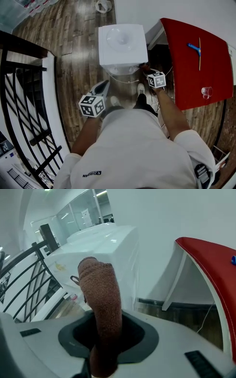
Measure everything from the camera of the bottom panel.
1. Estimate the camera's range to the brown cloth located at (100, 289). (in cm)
The brown cloth located at (100, 289) sits about 7.4 cm away.
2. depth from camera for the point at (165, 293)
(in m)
I'd estimate 0.649 m.
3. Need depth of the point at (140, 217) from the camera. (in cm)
30.8 cm from the camera.
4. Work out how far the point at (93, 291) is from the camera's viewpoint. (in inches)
Its depth is about 2.8 in.
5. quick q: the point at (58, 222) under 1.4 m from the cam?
No.
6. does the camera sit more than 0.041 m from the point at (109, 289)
Yes.
